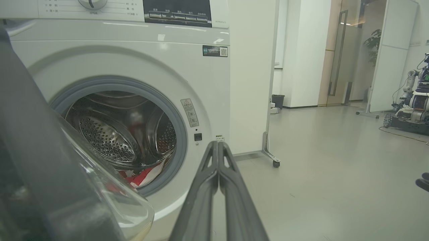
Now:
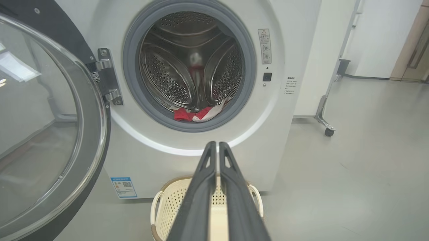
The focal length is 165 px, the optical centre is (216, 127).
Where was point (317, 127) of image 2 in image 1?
[266, 160]
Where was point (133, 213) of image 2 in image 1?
out of view
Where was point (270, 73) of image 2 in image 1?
[200, 134]
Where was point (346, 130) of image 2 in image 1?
[290, 159]
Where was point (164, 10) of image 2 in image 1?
[82, 92]
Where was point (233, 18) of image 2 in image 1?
[154, 93]
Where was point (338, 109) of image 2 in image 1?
[281, 139]
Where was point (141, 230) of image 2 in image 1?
out of view
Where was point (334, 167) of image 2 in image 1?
[284, 199]
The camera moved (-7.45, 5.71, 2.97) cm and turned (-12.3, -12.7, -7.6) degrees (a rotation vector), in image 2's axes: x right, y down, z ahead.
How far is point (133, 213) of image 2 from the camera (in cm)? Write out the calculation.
Same point in image 1: out of view, so can't triangulate
Depth by eye ≈ 51.6 cm
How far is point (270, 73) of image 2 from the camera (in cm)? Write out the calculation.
Same point in image 1: (200, 134)
Lens distortion: small
With the camera's turn undone = (200, 134) rotated by (12.3, 12.7, 7.6) degrees = (238, 98)
Shift in x = 238 − 270 = -32 px
Pixels from centre = 238 − 216 = 22 px
Depth = (focal length × move right − pixels from centre × move ahead) ÷ shift = (165 × (-7.45) − 22 × 2.97) ÷ (-32) = (-1229.25 − 65.34) ÷ (-32) = -1294.59 ÷ (-32) = 40.5 cm
